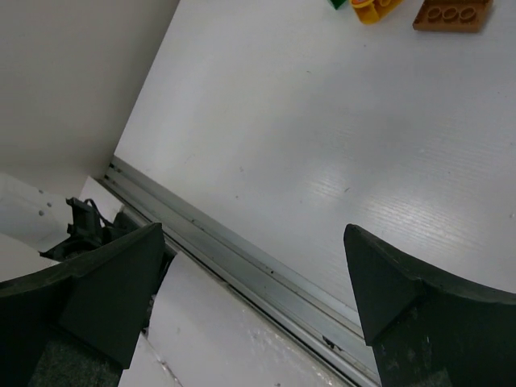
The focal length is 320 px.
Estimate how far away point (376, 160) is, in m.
0.336
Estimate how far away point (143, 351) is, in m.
0.487
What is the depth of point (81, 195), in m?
0.733
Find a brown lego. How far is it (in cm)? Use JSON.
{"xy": [439, 15], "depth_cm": 32.2}
